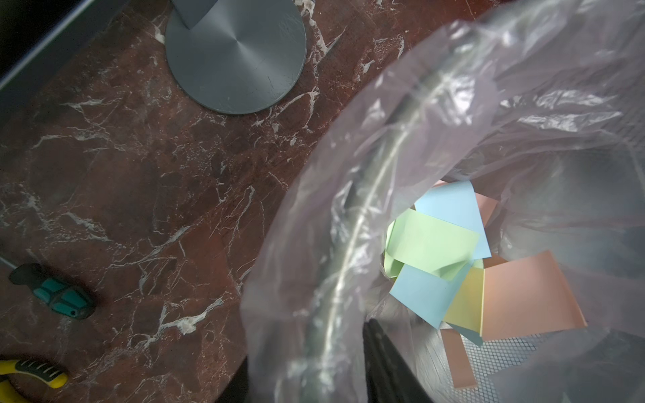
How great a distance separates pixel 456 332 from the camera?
0.786 feet

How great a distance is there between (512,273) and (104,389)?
0.488m

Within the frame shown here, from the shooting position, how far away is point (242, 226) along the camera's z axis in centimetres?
31.8

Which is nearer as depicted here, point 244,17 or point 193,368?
point 193,368

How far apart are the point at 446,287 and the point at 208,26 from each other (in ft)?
1.419

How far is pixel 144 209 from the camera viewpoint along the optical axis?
31.2cm

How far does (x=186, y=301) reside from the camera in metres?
0.306

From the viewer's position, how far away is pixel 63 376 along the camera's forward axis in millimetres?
283

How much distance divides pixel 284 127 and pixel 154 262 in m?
0.252

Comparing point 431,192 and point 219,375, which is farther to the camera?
point 219,375

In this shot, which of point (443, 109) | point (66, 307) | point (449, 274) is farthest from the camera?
point (66, 307)

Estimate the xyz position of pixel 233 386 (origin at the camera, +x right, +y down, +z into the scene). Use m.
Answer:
(-0.024, 0.048, 0.062)

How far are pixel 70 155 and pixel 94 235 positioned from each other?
11.0cm

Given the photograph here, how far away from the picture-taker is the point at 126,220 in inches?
12.18

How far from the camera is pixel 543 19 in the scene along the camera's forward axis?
0.201 feet

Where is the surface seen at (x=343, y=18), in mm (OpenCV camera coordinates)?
(33, -264, 349)

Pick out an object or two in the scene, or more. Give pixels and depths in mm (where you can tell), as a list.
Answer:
- yellow-and-black screwdriver [45, 371]
- green-handled screwdriver [55, 297]: 270 mm

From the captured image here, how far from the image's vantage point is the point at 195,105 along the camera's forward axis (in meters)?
0.326
